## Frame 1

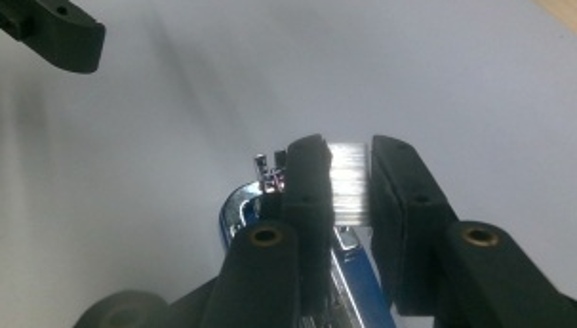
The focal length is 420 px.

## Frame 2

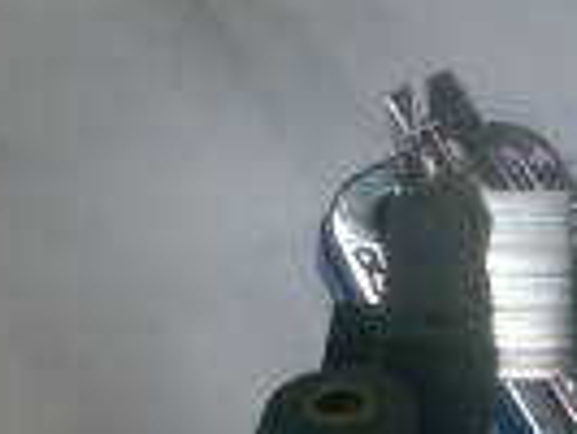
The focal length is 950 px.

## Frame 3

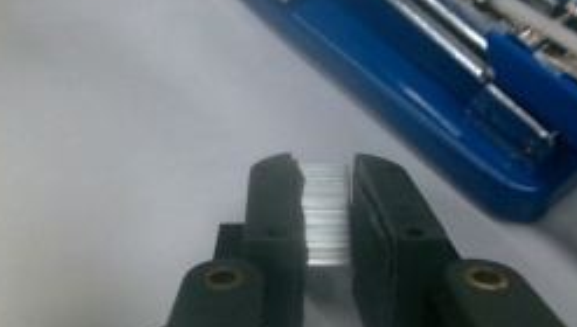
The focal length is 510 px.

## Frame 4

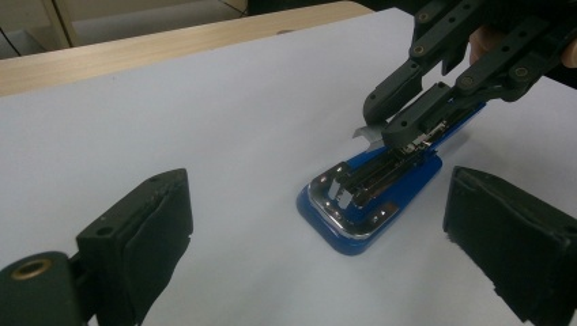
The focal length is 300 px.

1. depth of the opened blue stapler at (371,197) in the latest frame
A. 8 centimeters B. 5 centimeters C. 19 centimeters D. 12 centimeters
C
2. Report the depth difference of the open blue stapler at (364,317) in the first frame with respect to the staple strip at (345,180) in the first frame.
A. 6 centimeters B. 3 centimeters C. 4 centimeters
A
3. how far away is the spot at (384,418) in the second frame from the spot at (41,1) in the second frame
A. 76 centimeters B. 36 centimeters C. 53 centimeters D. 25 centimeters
D
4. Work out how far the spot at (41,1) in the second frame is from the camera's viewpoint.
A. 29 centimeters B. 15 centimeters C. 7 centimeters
A
